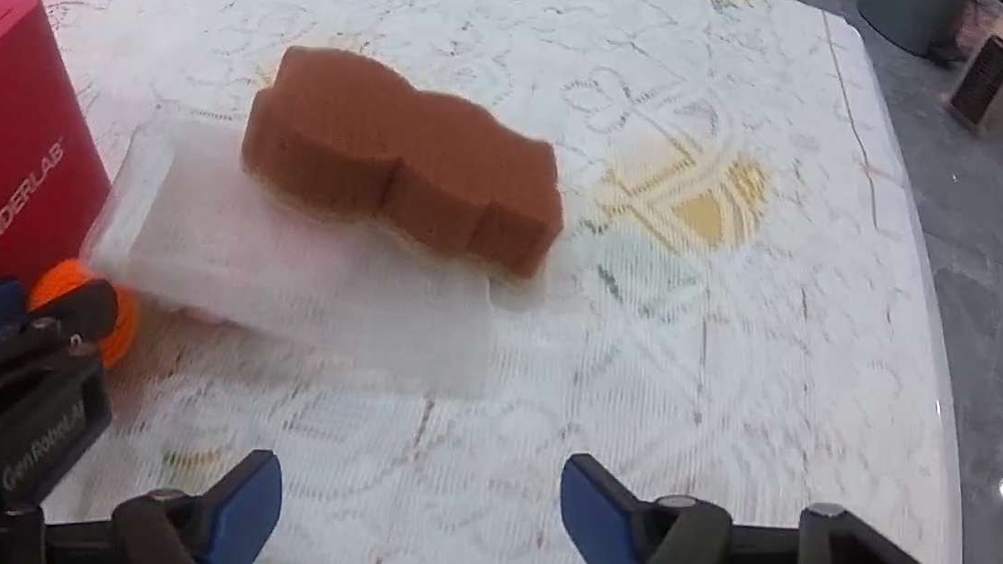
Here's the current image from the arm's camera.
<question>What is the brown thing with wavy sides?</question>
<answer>A sponge</answer>
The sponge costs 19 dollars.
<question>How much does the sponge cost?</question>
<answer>The sponge costs 19 dollars.</answer>
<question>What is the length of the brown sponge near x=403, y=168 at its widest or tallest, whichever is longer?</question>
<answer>4.6 inches</answer>
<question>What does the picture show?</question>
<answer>A brown sponge and a translucent white bag or cloth lie on a patterned white tablecloth, with a red box and something orange at the left and gripper fingers at the bottom.</answer>
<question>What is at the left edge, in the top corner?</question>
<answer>It is a red box with white lettering on it.</answer>
